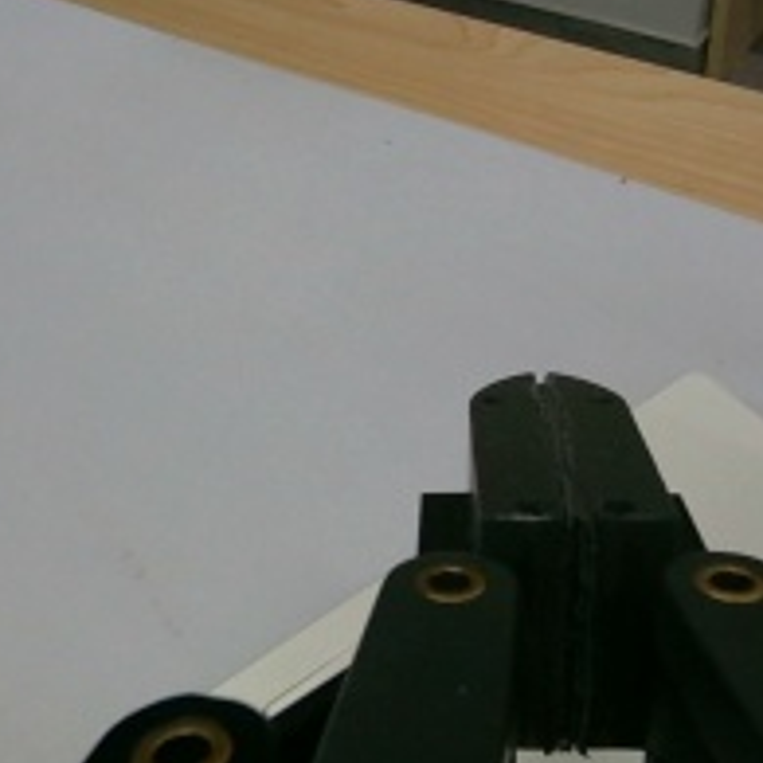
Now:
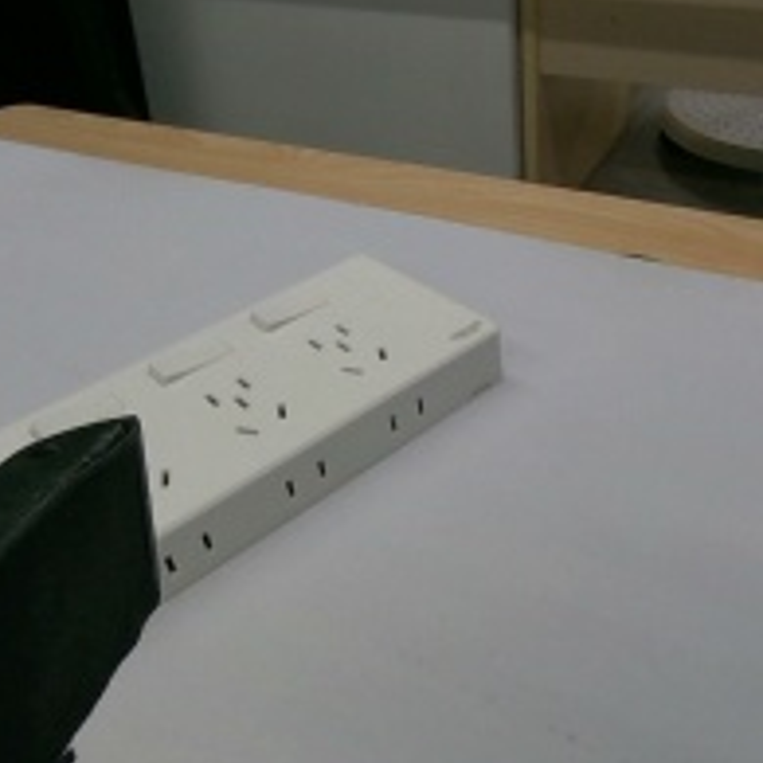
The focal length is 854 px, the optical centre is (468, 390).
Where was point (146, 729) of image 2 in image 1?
out of view
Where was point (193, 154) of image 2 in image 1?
[327, 29]
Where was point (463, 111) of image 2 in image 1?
out of view
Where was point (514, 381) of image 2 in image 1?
out of view
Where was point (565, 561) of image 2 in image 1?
out of view
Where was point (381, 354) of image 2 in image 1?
out of view
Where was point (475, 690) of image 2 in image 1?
out of view
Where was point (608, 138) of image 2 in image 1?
out of view
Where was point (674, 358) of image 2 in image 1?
out of view
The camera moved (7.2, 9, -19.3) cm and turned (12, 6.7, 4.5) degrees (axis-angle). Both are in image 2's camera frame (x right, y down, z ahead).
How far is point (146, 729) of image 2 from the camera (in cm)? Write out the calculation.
Same point in image 1: out of view, so can't triangulate
Depth ≈ 22.4 cm
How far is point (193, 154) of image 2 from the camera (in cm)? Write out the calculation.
Same point in image 1: (327, 29)
Lens distortion: small
With the camera's turn undone = (327, 29) rotated by (-12, -6.7, -4.5) degrees = (213, 234)
Disparity in y = 234 − 154 = 80 px
Pixels from centre = 234 − 390 = -156 px
Depth = (focal length × move down − pixels from centre × move ahead) ÷ disparity = (854 × 9 − (-156) × (-19.3)) ÷ 80 = (7686 − 3010.8) ÷ 80 = 4675.2 ÷ 80 = 58.4 cm
